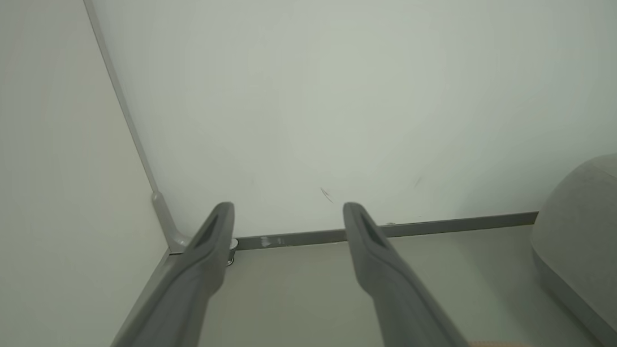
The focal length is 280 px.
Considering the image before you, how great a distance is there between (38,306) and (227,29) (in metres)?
0.611

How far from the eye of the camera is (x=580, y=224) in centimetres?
52.1

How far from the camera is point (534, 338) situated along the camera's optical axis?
1.867ft

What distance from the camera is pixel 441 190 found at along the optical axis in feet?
2.667

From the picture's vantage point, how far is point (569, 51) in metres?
0.646

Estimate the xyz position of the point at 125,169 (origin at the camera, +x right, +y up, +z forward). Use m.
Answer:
(-0.431, 0.010, 0.620)

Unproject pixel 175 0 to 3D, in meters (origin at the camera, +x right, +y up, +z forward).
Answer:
(-0.282, 0.369, 0.558)

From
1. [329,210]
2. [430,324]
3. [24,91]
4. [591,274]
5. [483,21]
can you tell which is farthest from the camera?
[329,210]

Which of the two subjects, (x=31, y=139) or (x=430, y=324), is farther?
(x=31, y=139)

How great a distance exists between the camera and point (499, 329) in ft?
1.942

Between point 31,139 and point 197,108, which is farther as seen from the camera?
point 197,108

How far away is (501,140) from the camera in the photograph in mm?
748

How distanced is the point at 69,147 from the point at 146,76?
0.243 m

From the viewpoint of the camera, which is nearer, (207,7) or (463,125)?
(207,7)

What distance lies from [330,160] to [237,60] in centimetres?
34.3

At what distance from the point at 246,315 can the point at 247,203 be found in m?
0.291

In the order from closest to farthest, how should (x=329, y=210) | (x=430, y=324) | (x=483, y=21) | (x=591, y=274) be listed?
1. (x=430, y=324)
2. (x=591, y=274)
3. (x=483, y=21)
4. (x=329, y=210)

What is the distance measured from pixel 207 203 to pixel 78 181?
0.337 meters

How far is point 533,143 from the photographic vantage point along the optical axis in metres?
0.758

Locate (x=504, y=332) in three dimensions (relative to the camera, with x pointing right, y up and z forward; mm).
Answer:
(414, -338, 585)

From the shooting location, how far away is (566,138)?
2.477ft

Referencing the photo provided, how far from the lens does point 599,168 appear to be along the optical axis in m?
0.515

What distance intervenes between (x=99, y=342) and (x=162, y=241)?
0.949 ft
